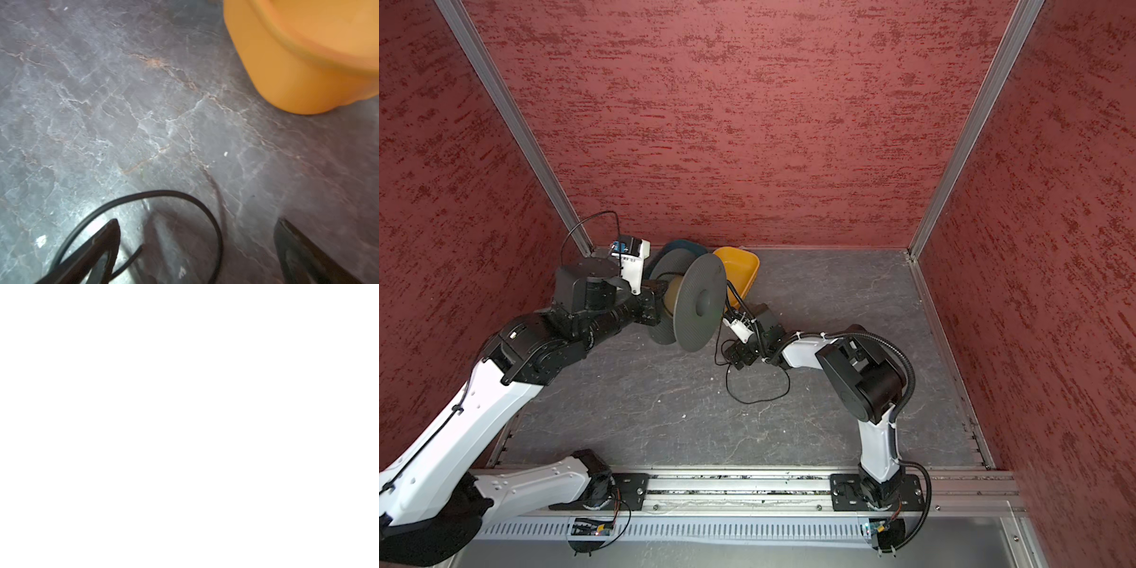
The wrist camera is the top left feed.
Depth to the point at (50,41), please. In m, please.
About 0.180 m
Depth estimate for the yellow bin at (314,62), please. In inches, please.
About 2.8 in
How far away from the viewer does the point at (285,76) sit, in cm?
About 9.3 cm
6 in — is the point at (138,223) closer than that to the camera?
Yes
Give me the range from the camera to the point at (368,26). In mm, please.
About 142 mm
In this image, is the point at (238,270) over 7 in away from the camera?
No
